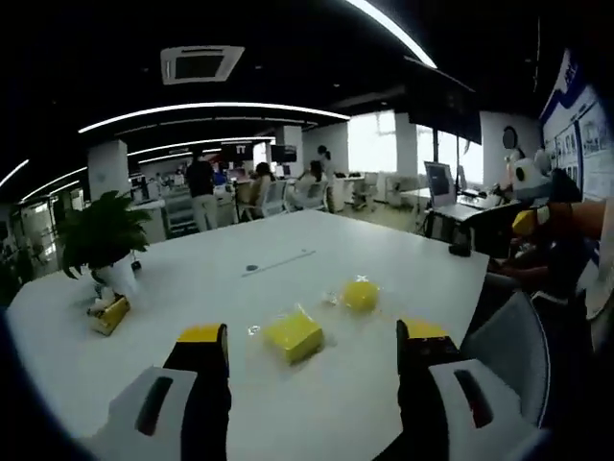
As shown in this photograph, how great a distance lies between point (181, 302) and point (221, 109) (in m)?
5.42

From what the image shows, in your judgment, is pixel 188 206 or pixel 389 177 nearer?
pixel 188 206

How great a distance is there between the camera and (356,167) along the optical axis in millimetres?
5687

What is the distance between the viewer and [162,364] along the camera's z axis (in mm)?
242

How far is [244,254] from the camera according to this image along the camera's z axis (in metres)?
0.76

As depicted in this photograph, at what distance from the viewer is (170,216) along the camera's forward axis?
2574 millimetres

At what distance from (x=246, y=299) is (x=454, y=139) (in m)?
5.09

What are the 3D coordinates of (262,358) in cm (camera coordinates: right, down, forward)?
(-8.7, 23.0, 30.4)

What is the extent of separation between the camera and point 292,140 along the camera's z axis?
6610 millimetres

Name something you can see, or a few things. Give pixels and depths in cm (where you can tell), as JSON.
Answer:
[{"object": "white table", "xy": [192, 278], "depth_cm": 56.8}, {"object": "square block", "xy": [293, 334], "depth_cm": 31.6}, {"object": "rounder block", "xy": [361, 295], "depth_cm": 43.6}, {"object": "grey chair", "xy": [508, 336]}, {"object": "potted plant", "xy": [101, 240]}, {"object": "thin white strip", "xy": [278, 261], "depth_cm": 68.9}]

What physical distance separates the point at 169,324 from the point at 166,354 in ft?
0.34

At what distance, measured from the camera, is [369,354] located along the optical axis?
304mm

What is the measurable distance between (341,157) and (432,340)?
21.238 feet

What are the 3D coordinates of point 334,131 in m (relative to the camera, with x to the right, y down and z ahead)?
(0.757, -3.224, 6.027)

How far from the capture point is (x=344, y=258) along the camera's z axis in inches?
27.15

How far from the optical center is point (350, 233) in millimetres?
931

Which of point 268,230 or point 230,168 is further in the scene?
point 230,168

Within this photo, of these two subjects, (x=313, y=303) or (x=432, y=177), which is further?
(x=432, y=177)
